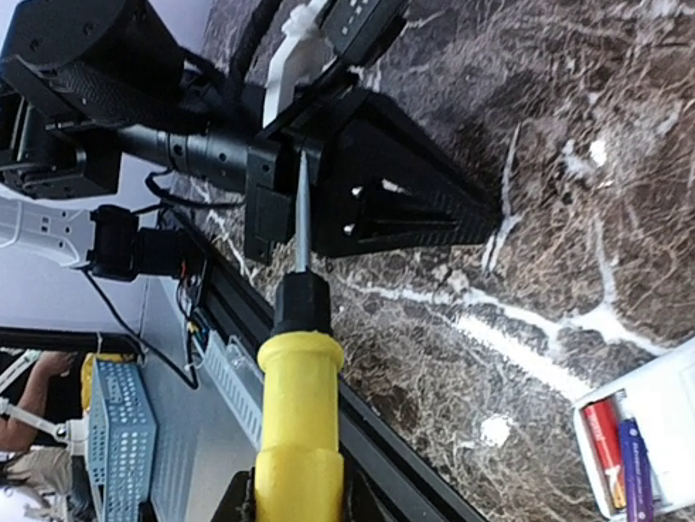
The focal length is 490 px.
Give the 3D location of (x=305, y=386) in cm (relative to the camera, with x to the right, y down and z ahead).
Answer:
(-0.8, 2.5, 9.3)

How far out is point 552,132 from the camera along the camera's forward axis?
20.2cm

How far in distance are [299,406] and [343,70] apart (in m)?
0.153

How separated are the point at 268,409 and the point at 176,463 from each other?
0.610 metres

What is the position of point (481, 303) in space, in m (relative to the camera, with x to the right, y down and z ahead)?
(0.066, 0.021, 0.232)

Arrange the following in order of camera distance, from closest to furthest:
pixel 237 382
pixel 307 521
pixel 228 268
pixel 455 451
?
pixel 307 521
pixel 455 451
pixel 237 382
pixel 228 268

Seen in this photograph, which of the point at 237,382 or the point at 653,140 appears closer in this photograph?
the point at 653,140

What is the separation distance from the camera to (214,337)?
1.658 feet

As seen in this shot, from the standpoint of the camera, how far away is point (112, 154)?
0.798 ft

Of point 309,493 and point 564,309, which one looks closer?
point 309,493

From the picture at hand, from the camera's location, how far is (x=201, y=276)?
0.541 m

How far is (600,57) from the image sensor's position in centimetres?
18.0

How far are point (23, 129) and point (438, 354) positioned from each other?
259 millimetres

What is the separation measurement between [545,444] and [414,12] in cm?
26.0

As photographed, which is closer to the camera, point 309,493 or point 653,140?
point 309,493

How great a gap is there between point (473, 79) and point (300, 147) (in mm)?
115

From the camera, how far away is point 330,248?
22.5 cm

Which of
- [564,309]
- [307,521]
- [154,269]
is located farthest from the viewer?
[154,269]

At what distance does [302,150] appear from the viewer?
0.186 meters

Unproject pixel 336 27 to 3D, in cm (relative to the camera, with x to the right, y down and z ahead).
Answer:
(-0.3, -8.9, 17.1)

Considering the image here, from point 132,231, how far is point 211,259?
11.2cm

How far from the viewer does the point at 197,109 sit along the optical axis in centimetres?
20.8

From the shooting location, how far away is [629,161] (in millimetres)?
171
